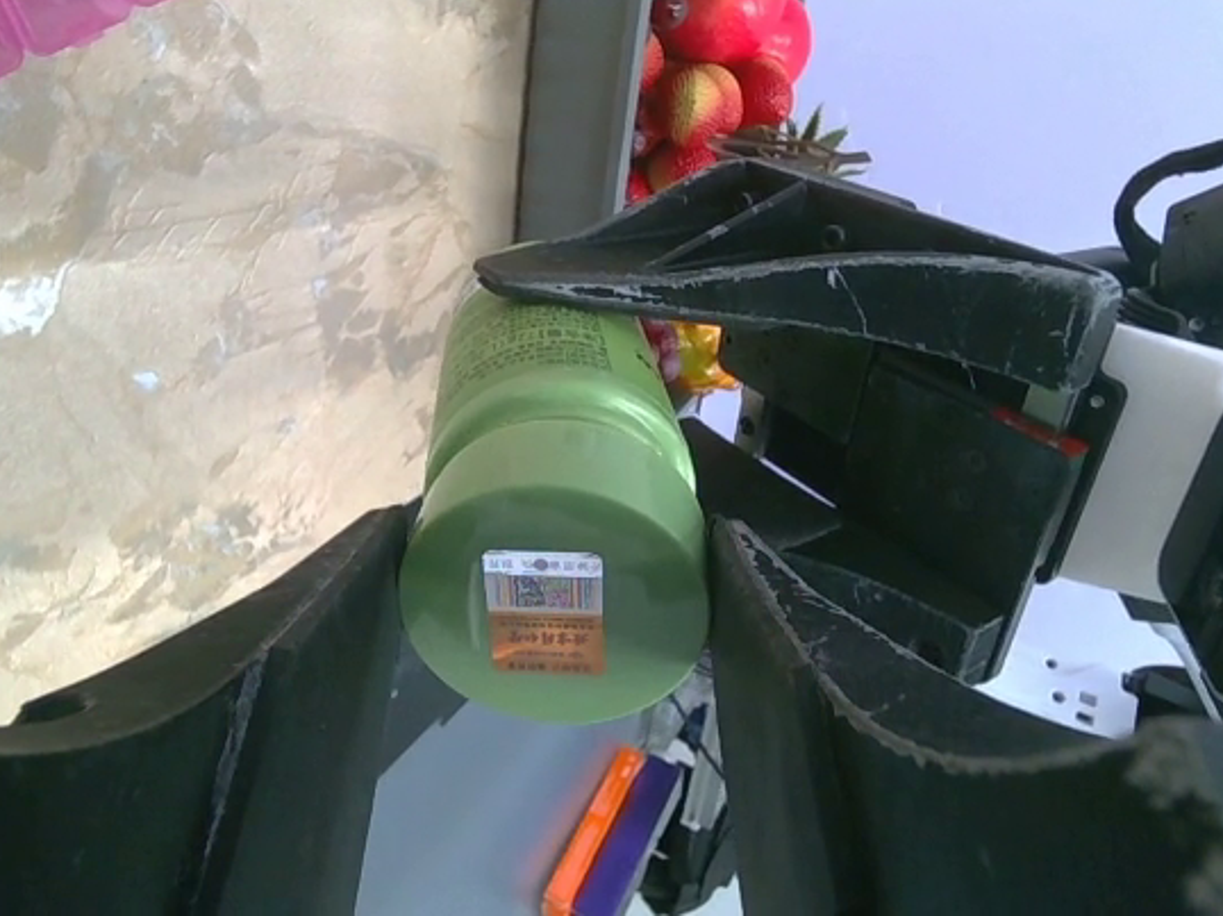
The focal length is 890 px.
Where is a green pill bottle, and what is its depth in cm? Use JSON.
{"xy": [555, 603], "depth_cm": 13.7}
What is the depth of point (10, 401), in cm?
22.9
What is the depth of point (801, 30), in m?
0.520
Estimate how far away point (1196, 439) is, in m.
0.169
